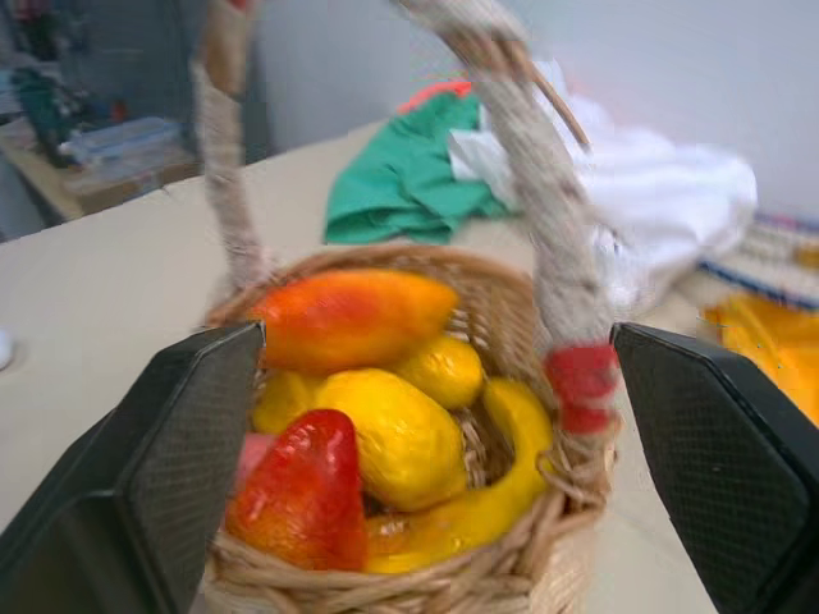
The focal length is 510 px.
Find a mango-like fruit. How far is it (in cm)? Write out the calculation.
Pixel: (337, 320)
Endpoints: (346, 270), (362, 366)
Apparent size = √((362 − 346)² + (366 − 270)²) = 97 px
Physical size ≈ 4.7 cm
Depth = focal length × physical size ÷ apparent size = 510 × 4.7 ÷ 97 = 24.7 cm
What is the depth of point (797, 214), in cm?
51.0
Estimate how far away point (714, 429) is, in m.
0.069
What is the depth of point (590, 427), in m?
0.148
